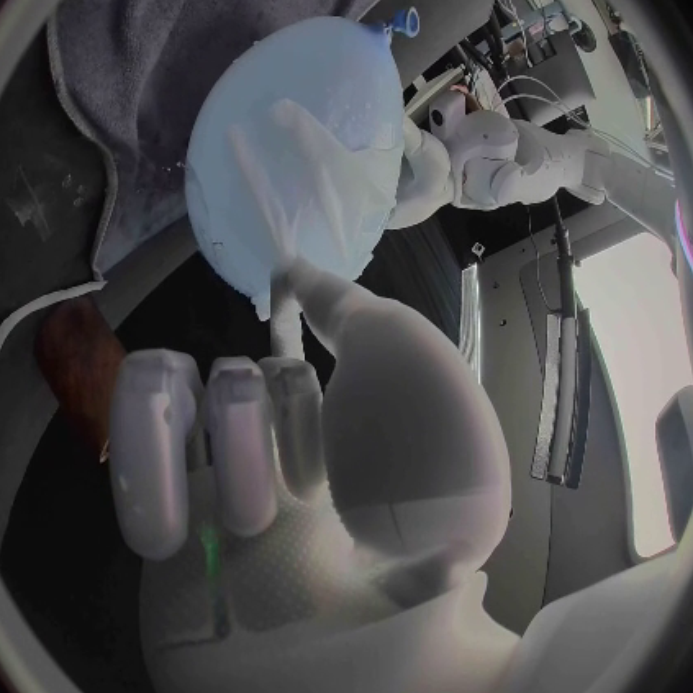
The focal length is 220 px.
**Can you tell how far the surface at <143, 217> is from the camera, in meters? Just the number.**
0.14

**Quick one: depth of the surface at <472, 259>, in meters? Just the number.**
2.47

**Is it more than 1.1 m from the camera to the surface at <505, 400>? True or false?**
true

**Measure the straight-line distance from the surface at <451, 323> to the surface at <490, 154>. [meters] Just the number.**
1.98

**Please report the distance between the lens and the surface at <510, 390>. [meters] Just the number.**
1.41

